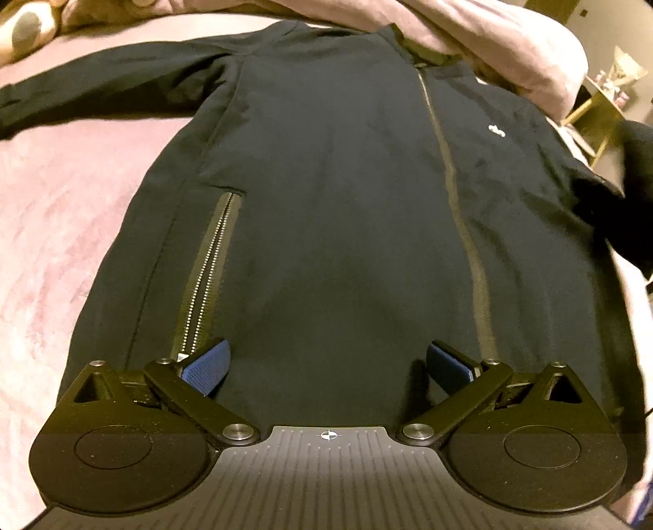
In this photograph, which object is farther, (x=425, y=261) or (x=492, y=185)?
(x=492, y=185)

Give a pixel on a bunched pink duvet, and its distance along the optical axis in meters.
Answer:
[489,41], 0.436 meters

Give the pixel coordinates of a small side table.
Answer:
[604, 106]

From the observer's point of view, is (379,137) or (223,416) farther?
(379,137)

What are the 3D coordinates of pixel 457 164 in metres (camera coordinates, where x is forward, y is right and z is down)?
(0.267, 0.128, -0.104)

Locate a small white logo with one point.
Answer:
(496, 131)

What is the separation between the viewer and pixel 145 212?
150mm

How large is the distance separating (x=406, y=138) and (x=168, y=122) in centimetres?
22.0

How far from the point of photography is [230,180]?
0.18 m

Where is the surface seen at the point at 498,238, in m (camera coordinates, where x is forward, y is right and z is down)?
(0.230, 0.147, -0.027)

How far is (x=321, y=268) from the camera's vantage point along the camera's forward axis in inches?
6.70

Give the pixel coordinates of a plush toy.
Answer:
(25, 25)

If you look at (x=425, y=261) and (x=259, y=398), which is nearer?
(x=259, y=398)

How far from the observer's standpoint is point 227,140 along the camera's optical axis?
0.649 ft

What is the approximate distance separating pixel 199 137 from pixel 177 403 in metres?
0.18

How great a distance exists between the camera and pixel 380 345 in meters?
0.16

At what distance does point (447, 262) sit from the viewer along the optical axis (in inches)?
7.86

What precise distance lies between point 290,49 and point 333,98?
11.0 cm

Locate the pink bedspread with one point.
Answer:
(61, 204)

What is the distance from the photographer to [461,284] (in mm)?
195

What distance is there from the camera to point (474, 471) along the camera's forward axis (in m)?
0.04

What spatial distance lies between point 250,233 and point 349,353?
0.09m

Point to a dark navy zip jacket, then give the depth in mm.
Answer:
(326,184), 204 mm
